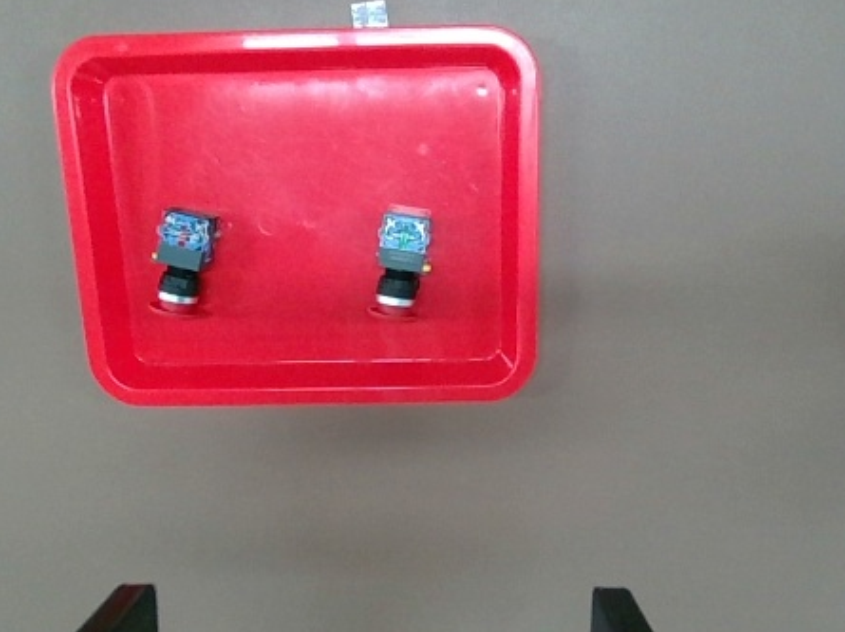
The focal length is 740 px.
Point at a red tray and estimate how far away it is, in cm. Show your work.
Location: (293, 135)
Edge pixels: (70, 223), (535, 211)
Apparent size = sqrt((535 - 70)**2 + (223 - 211)**2) = 465 px
Real size ~ 32.9 cm
Distance from the camera = focal length * real size / apparent size = 740 * 32.9 / 465 = 52.4 cm
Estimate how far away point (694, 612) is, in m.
0.62
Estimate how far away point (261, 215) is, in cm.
54.6
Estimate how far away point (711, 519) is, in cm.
60.3
